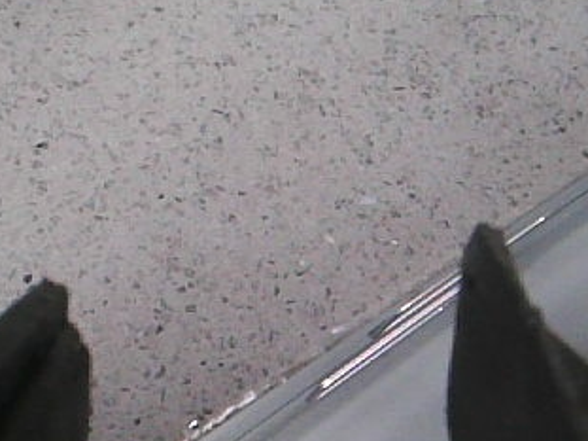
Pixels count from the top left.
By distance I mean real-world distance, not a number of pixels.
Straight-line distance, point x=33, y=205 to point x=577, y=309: 87.6 cm.
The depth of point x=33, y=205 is 27.6 cm.
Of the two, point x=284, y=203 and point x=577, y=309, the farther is point x=577, y=309.
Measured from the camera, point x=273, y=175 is 29.2 cm away.
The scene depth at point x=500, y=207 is 30.0 cm.
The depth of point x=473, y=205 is 29.9 cm.
